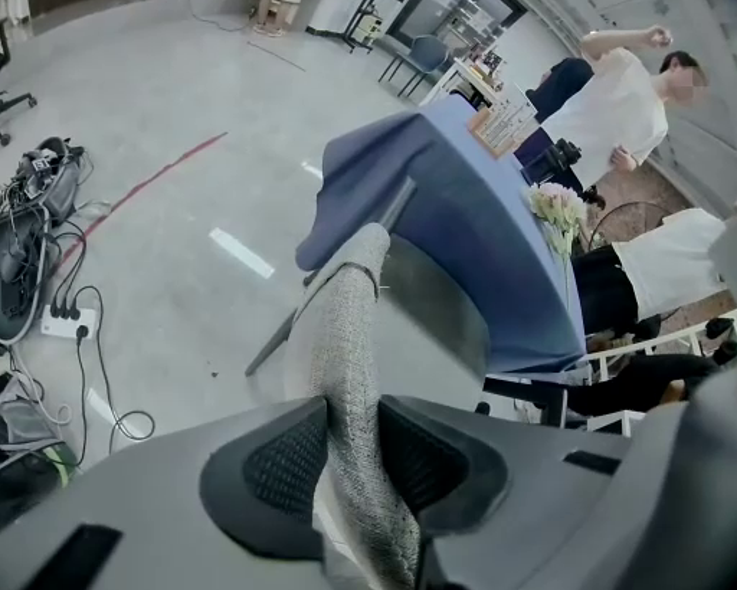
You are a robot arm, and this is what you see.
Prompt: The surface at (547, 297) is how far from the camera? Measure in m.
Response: Around 0.352 meters.

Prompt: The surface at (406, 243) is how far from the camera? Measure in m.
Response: Around 0.447 meters.

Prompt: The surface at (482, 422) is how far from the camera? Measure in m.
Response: Around 0.065 meters.

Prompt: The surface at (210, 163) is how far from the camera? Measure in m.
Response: Around 0.701 meters.

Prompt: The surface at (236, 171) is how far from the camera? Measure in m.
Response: Around 0.755 meters.

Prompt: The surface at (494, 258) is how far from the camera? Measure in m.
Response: Around 0.357 meters.

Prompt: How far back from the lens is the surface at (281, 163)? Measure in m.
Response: Around 0.883 meters.

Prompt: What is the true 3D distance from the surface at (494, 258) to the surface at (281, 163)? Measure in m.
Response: Around 0.994 meters.

